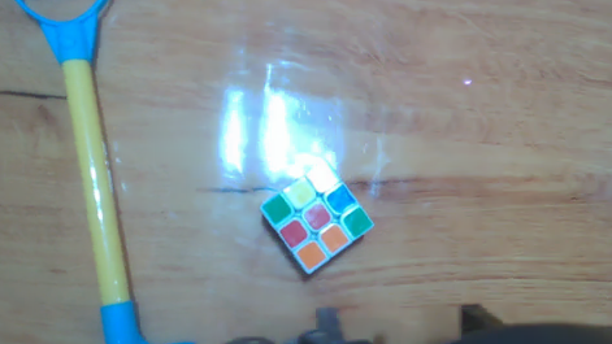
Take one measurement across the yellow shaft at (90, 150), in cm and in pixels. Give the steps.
Actual span ≈ 17.3 cm
Edges: (75, 60), (116, 302)
Apparent span = √((116 - 75)² + (302 - 60)²) = 245 px
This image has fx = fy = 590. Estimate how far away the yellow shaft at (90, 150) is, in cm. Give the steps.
Depth = focal length × actual span / apparent span = 590 × 17.3 / 245 = 41.7 cm
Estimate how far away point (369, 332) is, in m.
0.44
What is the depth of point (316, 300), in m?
0.44
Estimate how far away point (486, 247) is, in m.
0.45
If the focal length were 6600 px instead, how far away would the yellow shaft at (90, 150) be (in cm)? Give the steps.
Depth = focal length × actual span / apparent span = 6600 × 17.3 / 245 = 466.0 cm
